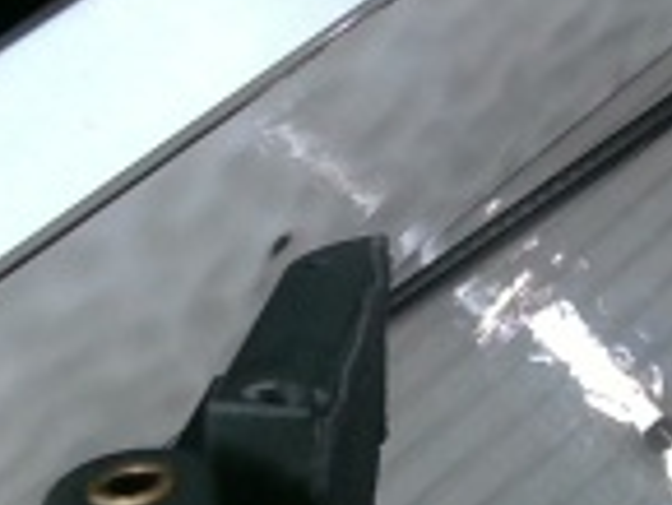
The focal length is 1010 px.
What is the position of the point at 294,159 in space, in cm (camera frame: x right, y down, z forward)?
(-0.7, -1.8, 20.3)

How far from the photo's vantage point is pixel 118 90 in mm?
304

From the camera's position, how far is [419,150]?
0.734 feet

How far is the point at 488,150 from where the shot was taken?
0.24 m

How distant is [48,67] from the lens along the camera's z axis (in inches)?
12.50

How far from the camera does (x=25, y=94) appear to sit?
0.31 meters

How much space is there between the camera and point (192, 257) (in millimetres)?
203

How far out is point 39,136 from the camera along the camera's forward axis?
0.30 metres

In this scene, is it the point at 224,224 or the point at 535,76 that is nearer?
the point at 224,224

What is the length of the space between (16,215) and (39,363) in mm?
103

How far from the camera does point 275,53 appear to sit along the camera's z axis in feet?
0.97

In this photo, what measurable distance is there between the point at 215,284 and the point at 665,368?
0.318 ft

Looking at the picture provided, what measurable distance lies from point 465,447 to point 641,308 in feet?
0.17

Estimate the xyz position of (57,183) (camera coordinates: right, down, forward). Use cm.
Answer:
(-7.5, -1.9, 29.1)

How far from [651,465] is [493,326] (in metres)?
0.05

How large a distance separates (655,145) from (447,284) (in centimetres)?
6.3

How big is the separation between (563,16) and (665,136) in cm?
4.2

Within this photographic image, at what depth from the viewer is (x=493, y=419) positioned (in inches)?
8.51

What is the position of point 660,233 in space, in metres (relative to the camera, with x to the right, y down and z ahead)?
(0.076, -0.004, 0.228)
